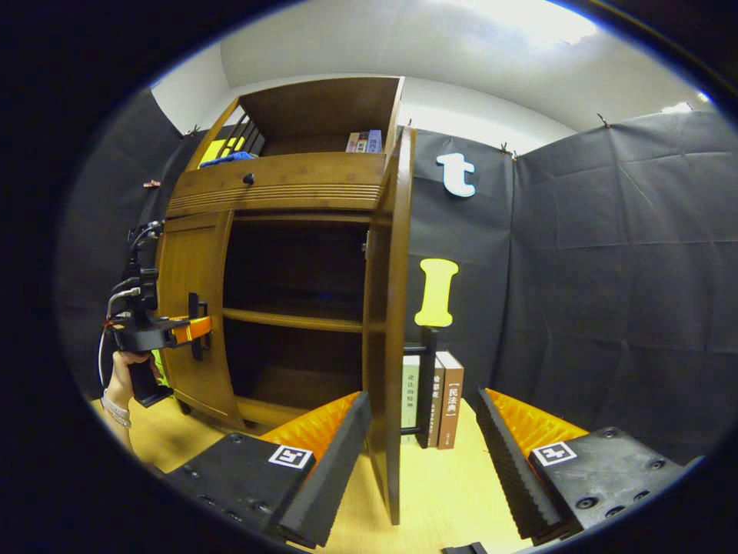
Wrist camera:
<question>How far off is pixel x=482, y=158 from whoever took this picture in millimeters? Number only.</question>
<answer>1062</answer>
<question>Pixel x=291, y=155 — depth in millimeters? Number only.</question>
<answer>465</answer>
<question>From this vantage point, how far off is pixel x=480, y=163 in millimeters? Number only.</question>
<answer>1055</answer>
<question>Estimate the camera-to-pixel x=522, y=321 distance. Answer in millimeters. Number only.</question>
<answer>891</answer>
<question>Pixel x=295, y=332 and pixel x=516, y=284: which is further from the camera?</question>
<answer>pixel x=516, y=284</answer>
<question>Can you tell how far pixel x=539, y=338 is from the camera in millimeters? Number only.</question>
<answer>782</answer>
